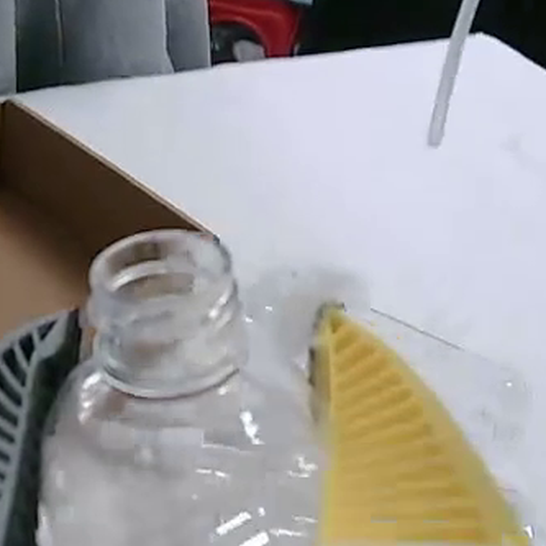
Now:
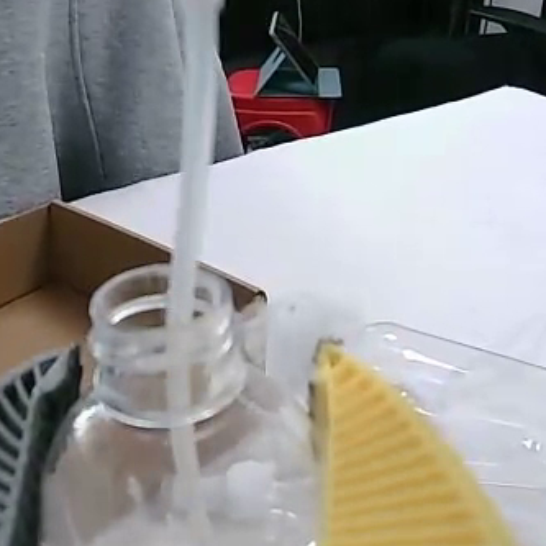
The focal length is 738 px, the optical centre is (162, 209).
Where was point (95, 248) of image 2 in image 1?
[52, 159]
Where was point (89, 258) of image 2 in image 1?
[43, 167]
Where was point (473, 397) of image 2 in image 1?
hidden
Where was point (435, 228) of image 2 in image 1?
[393, 182]
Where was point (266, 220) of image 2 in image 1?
[227, 147]
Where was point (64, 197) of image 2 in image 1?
[19, 88]
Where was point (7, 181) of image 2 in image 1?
out of view
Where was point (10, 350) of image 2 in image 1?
out of view
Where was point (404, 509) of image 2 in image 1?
on the gripper
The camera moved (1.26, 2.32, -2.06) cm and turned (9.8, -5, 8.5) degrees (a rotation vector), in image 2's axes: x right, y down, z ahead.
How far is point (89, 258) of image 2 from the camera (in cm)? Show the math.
In image 1: (43, 167)
Lens distortion: small
Without the rotation = (43, 167) rotated by (-9.8, 5, -8.5) degrees = (112, 306)
Parallax in y = 306 - 258 = 48 px
Pixels from centre = 306 - 209 = 97 px
Depth = (focal length * move down - pixels from centre * move ahead) / parallax = (738 * 2.32 - 97 * (-2.06)) / 48 = (1712.16 - (-199.82)) / 48 = 1911.98 / 48 = 39.8 cm
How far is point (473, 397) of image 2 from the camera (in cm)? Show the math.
In image 1: hidden, so can't triangulate
Estimated depth: about 31.5 cm
